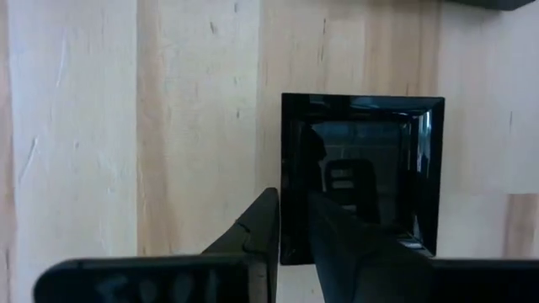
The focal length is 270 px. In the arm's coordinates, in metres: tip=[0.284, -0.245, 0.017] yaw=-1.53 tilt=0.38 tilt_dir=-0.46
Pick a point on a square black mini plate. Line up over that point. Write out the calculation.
Square black mini plate: at (362, 182)
Spot straight below the gripper: (297, 201)
Error right in the image ≈ 0.023 m
Error up in the image ≈ 0.008 m
Image right, in the arm's axes = (cos(yaw), sin(yaw)) = (cos(-1.53), sin(-1.53)) = (0.041, -0.999)
Image up, in the arm's axes = (-sin(yaw), cos(yaw)) = (0.999, 0.041)
Move = error right * image right + error up * image up = 0.023 * (0.041, -0.999) + 0.008 * (0.999, 0.041) = (0.009, -0.023) m
New position = tip + move = (0.284, -0.245) + (0.009, -0.023) = (0.293, -0.268) m
Length of the move = sqrt(0.009^2 + (-0.023)^2) = 0.025 m
Already lined up (within 0.02 m)? 0.025 >= 0.02, so no
